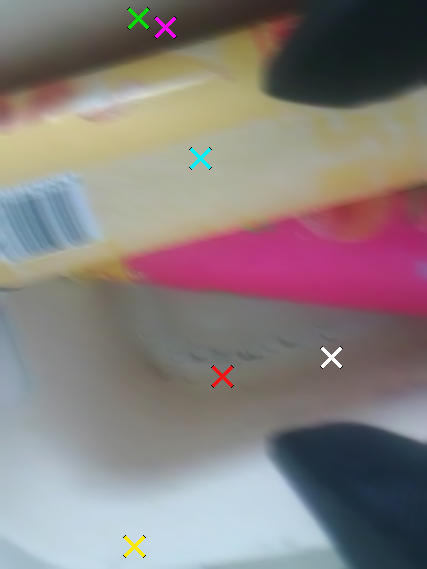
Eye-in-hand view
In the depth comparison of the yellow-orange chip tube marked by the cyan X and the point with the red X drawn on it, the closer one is the yellow-orange chip tube marked by the cyan X.
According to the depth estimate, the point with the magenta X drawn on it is 19.9 centimeters from the camera.
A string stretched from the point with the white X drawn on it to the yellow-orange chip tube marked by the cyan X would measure 16.2 centimeters.
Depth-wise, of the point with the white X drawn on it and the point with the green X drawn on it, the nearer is the point with the green X drawn on it.
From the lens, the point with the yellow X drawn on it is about 21.1 centimeters away.
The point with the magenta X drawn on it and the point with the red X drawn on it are 18.5 centimeters apart.
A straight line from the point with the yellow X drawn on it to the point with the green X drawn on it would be 18.3 centimeters long.
